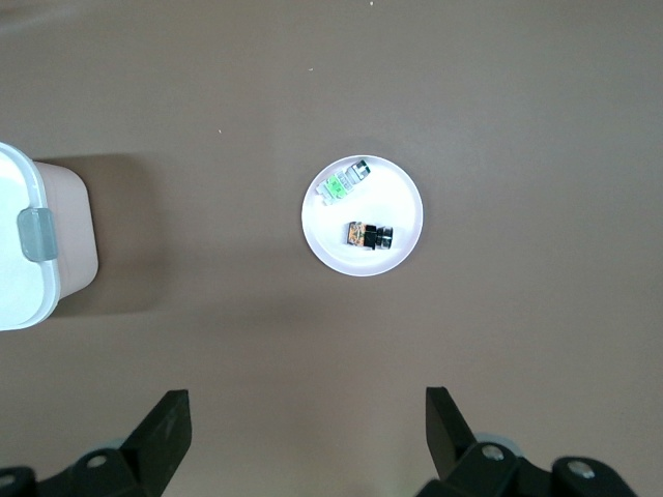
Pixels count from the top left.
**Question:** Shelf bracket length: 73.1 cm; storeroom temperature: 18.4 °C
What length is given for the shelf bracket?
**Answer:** 73.1 cm

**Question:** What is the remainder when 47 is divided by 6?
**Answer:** The remainder is 5.

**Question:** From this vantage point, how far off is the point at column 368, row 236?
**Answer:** 61.0 cm.

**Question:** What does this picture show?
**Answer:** Seen from above, a round white plate holding two small objects sits on a plain grey-brown surface, with part of a pale lidded container at the left and black gripper parts along the bottom edge.

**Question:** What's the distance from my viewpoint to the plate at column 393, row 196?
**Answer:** 61.9 cm.

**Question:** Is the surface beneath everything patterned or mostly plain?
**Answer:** It is mostly plain, with a few tiny light specks.

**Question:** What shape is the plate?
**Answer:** The plate is round.

